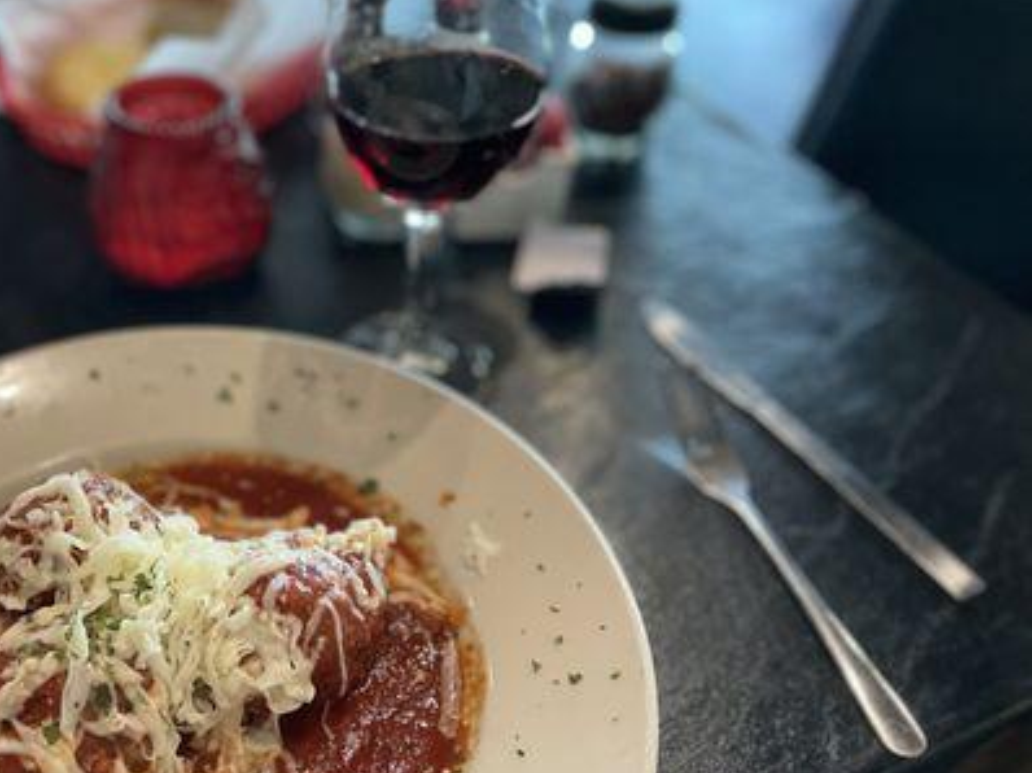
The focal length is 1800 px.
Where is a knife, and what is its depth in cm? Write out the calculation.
Location: (810, 450)
Endpoints: (644, 307), (981, 592)
Size in pixels = √((981 - 644)² + (592 - 307)²) = 441 px
Actual size ≈ 17.0 cm
Distance = focal length · actual size / size in pixels = 1800 · 17.0 / 441 = 69.4 cm
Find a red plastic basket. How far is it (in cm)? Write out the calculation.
Location: (86, 133)
Endpoints: (14, 123), (315, 86)
Size in pixels = √((315 - 14)² + (123 - 86)²) = 303 px
Actual size ≈ 14.1 cm
Distance = focal length · actual size / size in pixels = 1800 · 14.1 / 303 = 83.8 cm
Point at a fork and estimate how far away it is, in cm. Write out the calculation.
Location: (818, 610)
Endpoints: (662, 377), (916, 756)
Size in pixels = √((916 - 662)² + (756 - 377)²) = 456 px
Actual size ≈ 17.0 cm
Distance = focal length · actual size / size in pixels = 1800 · 17.0 / 456 = 67.1 cm
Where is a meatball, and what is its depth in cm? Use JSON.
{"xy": [24, 769], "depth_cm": 54.1}
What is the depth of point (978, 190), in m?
0.885
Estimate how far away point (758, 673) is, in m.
0.618
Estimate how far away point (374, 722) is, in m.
0.585
